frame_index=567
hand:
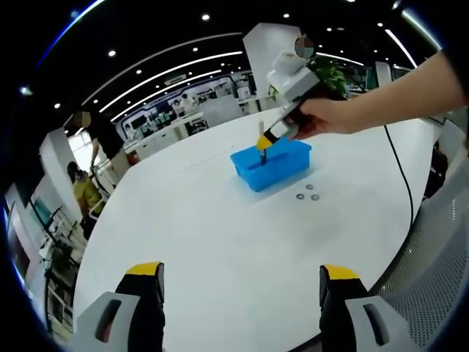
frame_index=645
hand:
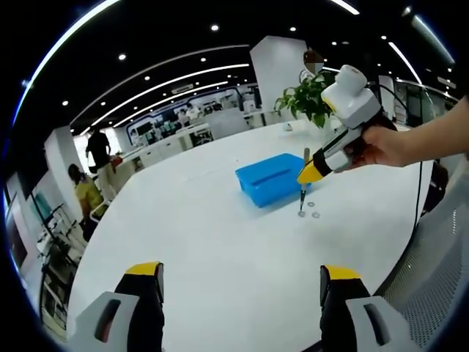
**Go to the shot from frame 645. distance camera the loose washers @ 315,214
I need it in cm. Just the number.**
27.7

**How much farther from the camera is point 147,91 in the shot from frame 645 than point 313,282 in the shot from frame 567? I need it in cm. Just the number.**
317.7

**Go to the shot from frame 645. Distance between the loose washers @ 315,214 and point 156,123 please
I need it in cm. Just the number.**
578.0

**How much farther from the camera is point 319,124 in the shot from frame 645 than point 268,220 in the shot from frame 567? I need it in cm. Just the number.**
33.9

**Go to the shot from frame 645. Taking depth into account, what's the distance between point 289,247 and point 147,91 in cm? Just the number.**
528.3

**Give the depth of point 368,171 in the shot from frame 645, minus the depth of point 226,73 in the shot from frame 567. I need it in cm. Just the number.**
-380.6

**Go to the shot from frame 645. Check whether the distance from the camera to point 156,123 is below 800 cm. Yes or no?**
Yes

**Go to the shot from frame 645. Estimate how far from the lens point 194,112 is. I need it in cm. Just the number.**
461.3

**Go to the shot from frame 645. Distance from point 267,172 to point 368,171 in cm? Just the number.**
31.7

